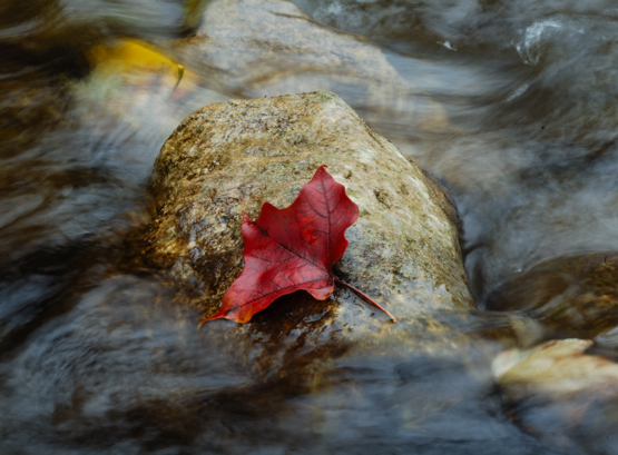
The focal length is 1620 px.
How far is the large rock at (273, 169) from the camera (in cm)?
87.7
